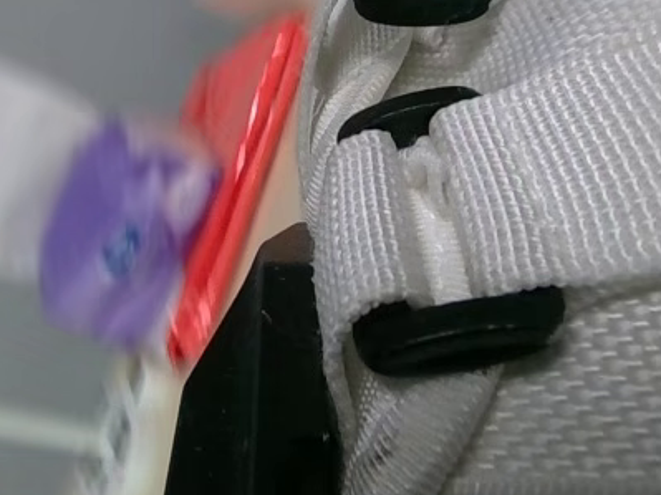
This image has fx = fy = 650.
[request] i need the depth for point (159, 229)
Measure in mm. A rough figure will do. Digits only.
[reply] 372
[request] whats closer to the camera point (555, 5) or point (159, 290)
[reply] point (555, 5)
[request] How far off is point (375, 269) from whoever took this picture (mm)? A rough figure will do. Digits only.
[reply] 57
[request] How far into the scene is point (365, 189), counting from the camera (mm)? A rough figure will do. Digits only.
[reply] 61
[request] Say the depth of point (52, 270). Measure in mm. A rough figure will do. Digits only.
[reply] 377
